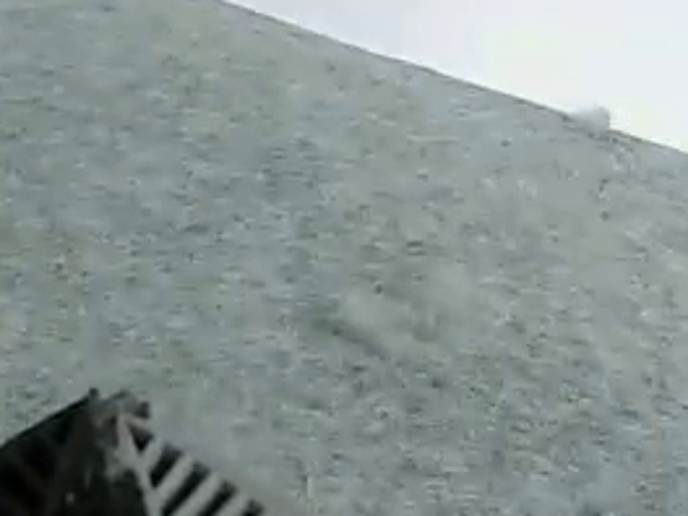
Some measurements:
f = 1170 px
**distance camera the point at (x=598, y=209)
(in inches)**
16.2in

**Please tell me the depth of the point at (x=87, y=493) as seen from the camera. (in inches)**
4.5in

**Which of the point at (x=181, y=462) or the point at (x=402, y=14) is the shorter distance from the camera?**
the point at (x=181, y=462)

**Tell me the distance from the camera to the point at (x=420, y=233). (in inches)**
14.7in

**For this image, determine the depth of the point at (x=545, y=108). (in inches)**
18.1in

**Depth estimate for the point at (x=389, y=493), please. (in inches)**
11.1in

